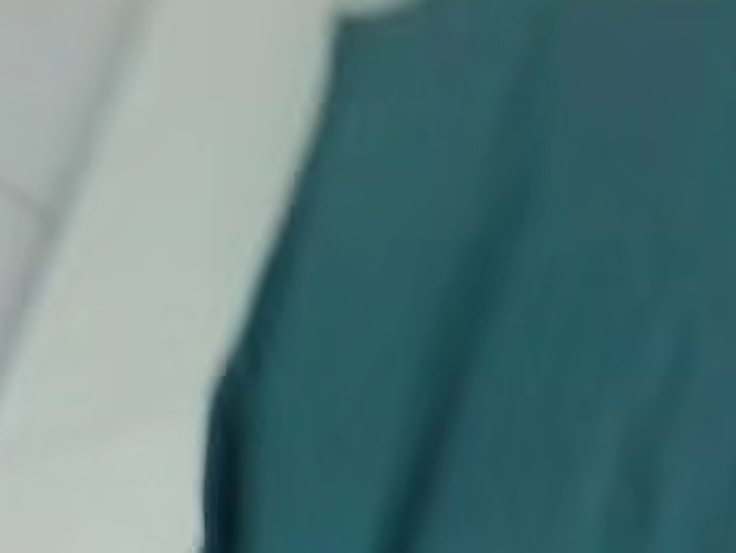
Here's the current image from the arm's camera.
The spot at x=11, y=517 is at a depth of 30.1 inches.
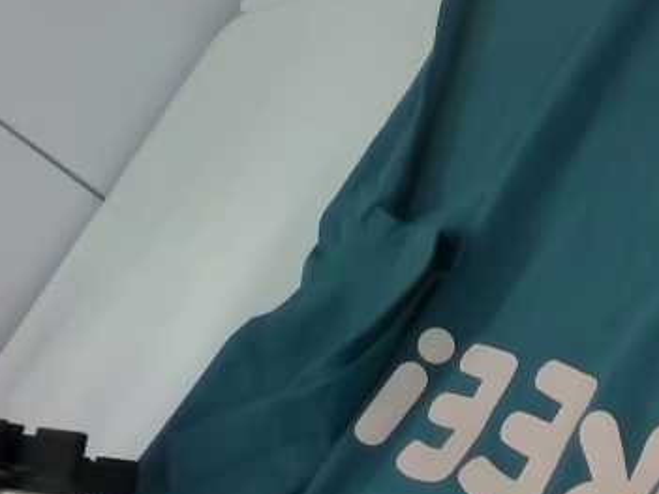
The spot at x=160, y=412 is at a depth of 23.2 inches.
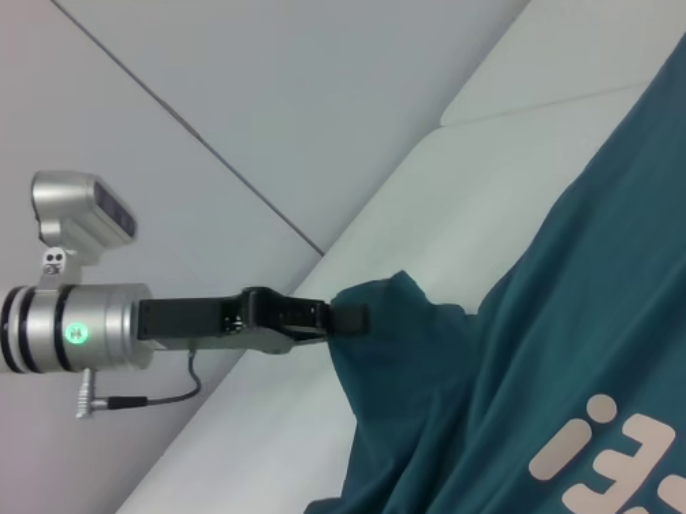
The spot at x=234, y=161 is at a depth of 33.1 inches.
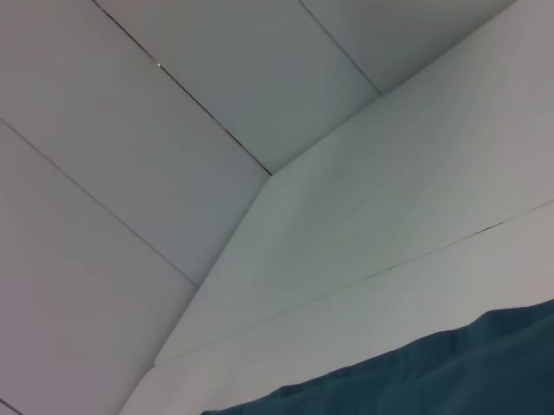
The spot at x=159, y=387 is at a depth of 33.6 inches.
